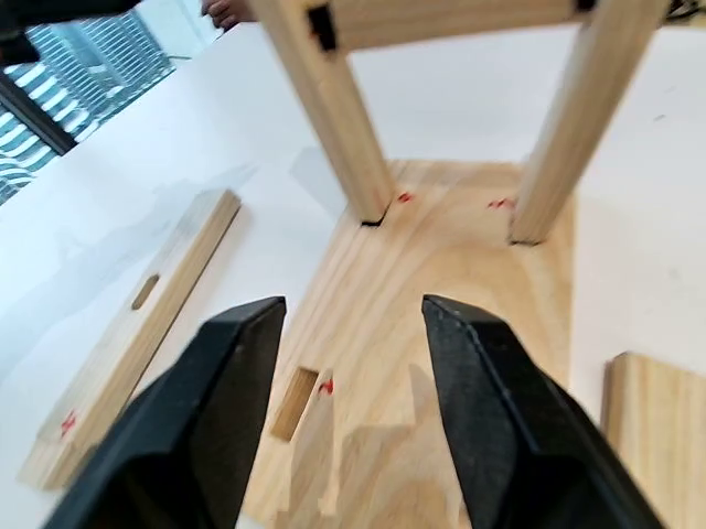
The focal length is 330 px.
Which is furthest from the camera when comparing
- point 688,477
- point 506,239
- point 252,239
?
point 252,239

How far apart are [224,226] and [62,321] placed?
158mm

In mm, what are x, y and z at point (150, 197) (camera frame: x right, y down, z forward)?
(-210, -92, 351)

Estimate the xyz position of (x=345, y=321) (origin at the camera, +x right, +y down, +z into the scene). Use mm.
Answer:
(-3, 19, 181)

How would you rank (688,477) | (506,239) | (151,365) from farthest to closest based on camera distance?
1. (151,365)
2. (506,239)
3. (688,477)

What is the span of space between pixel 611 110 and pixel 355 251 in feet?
0.435

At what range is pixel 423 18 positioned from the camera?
112 millimetres

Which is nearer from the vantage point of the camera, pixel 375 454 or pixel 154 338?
pixel 375 454

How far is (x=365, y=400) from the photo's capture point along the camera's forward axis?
15.3 cm

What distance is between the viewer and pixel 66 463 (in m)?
0.193

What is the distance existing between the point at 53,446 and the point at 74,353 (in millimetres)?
85

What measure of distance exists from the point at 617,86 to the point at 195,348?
147 mm

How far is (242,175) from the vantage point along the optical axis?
0.329 m

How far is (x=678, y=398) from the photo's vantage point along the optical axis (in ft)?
0.424

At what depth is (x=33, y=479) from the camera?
18.9cm

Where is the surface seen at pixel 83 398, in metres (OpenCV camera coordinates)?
(-0.167, 0.070, 0.207)

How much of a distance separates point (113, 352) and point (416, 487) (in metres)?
0.207

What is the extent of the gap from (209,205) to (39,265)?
0.694ft

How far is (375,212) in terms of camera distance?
0.205 m

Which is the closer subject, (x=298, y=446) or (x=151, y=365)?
(x=298, y=446)

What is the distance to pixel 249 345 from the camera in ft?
0.242

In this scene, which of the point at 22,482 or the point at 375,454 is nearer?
the point at 375,454

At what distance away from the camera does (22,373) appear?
0.261 metres
